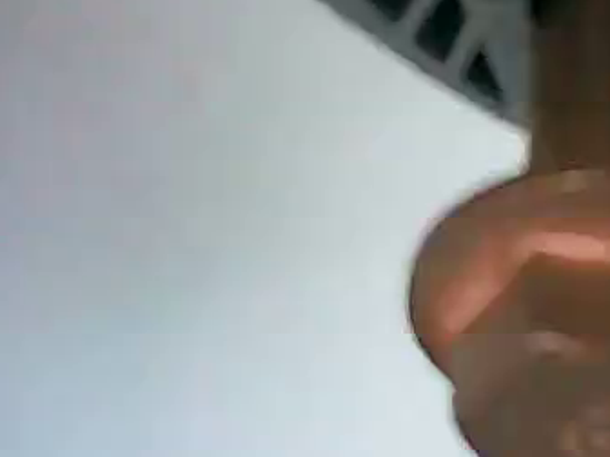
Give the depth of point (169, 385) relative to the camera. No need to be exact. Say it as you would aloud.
Twenty-eight centimetres.

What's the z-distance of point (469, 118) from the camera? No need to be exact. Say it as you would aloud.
Twenty-six centimetres.

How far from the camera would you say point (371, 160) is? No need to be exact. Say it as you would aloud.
Twenty-six centimetres.

